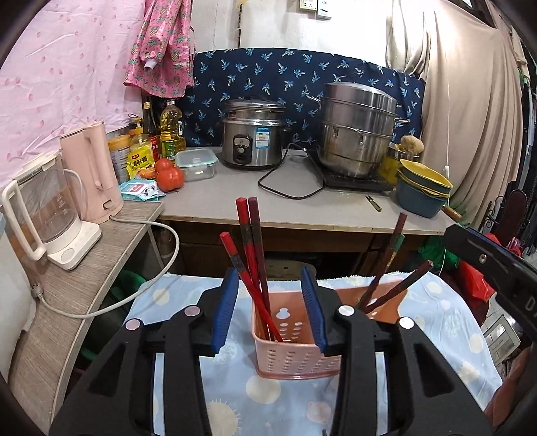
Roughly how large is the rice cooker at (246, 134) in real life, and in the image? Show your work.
True span ~ 21.9 cm
Endpoints: (223, 133), (282, 137)
Span in pixels = sqrt((282 - 223)**2 + (137 - 133)**2) = 59 px
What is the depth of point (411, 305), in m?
0.301
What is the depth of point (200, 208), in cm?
53.8
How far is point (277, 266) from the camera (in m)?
0.984
